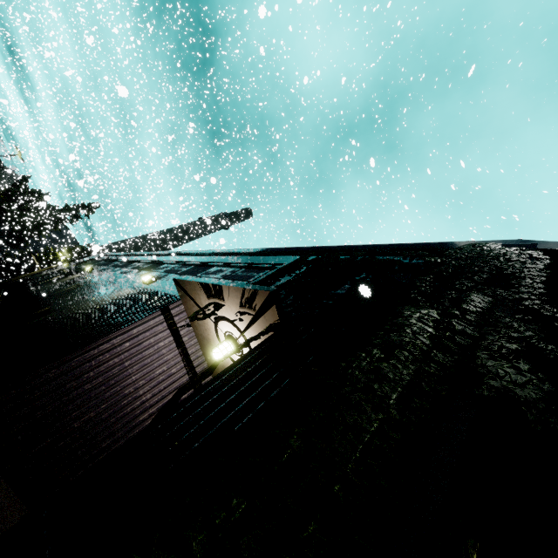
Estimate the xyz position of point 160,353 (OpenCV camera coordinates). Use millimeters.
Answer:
(-2347, 1481, 5543)

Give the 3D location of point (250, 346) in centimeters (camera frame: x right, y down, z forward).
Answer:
(-45, 107, 441)

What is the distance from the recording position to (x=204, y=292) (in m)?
4.80

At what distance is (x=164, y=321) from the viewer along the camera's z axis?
555cm

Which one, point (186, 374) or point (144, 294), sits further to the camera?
point (144, 294)

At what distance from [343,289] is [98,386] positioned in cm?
448

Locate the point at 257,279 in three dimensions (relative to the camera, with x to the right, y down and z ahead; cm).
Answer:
(-44, 1, 573)

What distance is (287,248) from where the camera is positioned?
6980 mm

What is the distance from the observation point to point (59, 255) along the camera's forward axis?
52500 millimetres

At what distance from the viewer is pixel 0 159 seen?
4488cm

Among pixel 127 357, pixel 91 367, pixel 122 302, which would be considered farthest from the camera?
pixel 122 302

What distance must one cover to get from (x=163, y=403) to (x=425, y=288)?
530cm

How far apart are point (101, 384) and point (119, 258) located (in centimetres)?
1381

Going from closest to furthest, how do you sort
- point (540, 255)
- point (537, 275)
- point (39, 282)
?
1. point (537, 275)
2. point (540, 255)
3. point (39, 282)

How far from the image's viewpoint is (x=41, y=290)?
12445 mm

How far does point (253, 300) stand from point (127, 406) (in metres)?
3.51

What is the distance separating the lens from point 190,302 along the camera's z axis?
17.9 feet

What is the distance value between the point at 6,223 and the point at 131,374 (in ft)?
165

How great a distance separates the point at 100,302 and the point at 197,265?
3020mm

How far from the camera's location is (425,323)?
2301 millimetres

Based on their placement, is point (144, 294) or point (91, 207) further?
point (91, 207)

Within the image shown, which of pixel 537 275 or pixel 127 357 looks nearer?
pixel 537 275

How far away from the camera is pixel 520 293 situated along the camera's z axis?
251 cm
